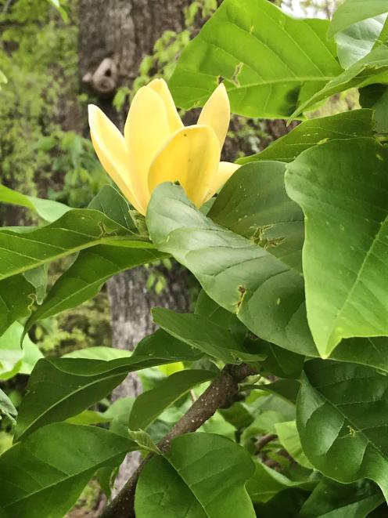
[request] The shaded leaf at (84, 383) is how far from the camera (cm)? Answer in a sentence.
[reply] The distance from the camera to the shaded leaf at (84, 383) is 61.9 centimetres.
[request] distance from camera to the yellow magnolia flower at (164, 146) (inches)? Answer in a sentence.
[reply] From the lens, the yellow magnolia flower at (164, 146) is about 21.0 inches away.
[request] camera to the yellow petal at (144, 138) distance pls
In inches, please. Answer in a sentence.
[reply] From the viewpoint of this photo, the yellow petal at (144, 138) is 21.9 inches away.
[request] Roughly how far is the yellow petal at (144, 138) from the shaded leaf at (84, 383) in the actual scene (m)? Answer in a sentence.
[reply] The Euclidean distance from the yellow petal at (144, 138) to the shaded leaf at (84, 383) measures 0.173 metres.
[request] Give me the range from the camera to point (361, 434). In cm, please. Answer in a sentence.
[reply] Point (361, 434) has a depth from the camera of 54.7 centimetres.
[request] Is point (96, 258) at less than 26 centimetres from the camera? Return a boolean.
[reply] false
